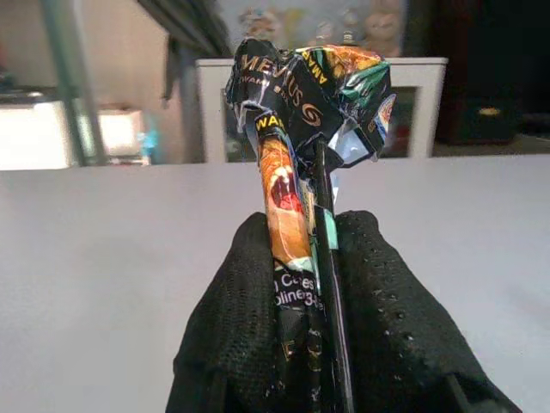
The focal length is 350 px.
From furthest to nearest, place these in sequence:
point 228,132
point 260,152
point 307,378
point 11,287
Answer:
point 228,132 > point 11,287 > point 260,152 > point 307,378

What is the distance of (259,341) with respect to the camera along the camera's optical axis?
2.31 inches

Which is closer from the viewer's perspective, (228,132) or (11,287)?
(11,287)

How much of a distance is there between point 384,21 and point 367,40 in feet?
0.245

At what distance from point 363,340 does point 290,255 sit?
0.024 metres

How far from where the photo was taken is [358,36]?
1.141 m

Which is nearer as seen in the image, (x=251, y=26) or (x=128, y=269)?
(x=128, y=269)

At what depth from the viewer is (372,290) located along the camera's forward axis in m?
0.065

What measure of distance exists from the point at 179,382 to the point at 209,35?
1.180 m

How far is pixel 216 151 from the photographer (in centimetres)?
95.8

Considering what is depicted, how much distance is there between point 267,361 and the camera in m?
0.058

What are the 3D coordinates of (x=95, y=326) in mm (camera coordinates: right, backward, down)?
(-123, -236, 82)

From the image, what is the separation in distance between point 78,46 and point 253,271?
1280 mm

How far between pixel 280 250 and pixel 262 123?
0.169 feet

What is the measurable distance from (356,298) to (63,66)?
1317 millimetres

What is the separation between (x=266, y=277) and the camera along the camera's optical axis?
0.071 metres

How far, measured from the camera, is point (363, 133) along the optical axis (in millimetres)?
134

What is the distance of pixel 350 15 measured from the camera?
111.6 centimetres

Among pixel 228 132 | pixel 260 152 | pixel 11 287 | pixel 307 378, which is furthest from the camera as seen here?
pixel 228 132

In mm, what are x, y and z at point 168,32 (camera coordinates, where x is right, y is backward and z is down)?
(-334, -1054, -522)

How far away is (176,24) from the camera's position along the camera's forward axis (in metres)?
1.049

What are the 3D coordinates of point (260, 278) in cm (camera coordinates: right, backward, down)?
(-0.4, -7.0, 1.5)

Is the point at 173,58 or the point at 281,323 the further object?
the point at 173,58
